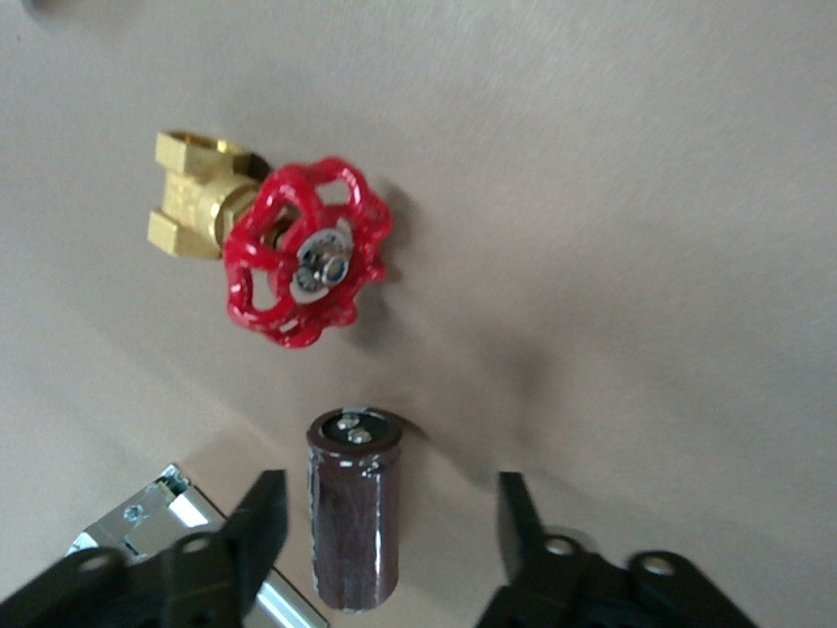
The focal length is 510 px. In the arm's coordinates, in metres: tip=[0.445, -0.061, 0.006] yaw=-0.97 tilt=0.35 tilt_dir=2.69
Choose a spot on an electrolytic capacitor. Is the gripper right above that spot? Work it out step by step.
Electrolytic capacitor: pixel (353, 510)
Spot straight below the gripper: (390, 511)
Offset right in the image ≈ -0.005 m
Offset up in the image ≈ 0.010 m
Image right, in the arm's axes = (cos(yaw), sin(yaw)) = (cos(-0.97), sin(-0.97)) = (0.565, -0.825)
Image up, in the arm's axes = (-sin(yaw), cos(yaw)) = (0.825, 0.565)
Move = offset right · image right + offset up · image up = -0.005 · (0.565, -0.825) + 0.010 · (0.825, 0.565) = (0.005, 0.010) m
Goal = tip + move = (0.445, -0.061) + (0.005, 0.010) = (0.450, -0.051) m
Length of the move = √(0.005² + 0.010²) = 0.011 m
Lined up (within 0.02 m)? 0.011 < 0.02, so yes
